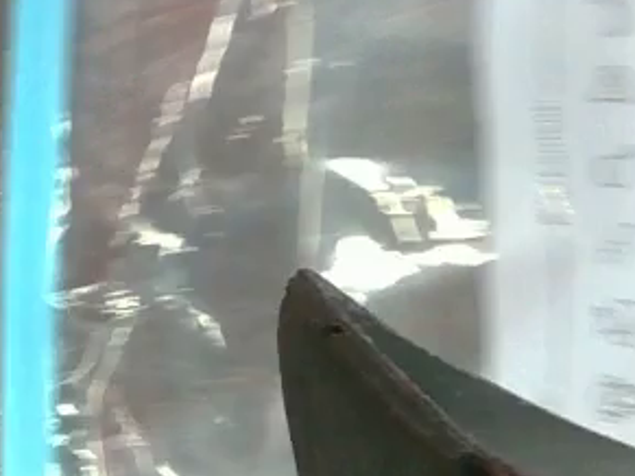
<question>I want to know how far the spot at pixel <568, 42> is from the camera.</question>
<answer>24.0 centimeters</answer>
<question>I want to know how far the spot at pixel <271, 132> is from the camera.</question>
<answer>22.4 centimeters</answer>
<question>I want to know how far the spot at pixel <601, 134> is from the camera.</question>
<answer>24.2 centimeters</answer>
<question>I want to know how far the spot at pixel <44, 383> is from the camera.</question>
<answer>21.4 centimeters</answer>
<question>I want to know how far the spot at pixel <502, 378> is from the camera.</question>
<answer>23.9 centimeters</answer>
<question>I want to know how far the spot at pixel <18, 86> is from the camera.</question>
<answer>21.0 centimeters</answer>
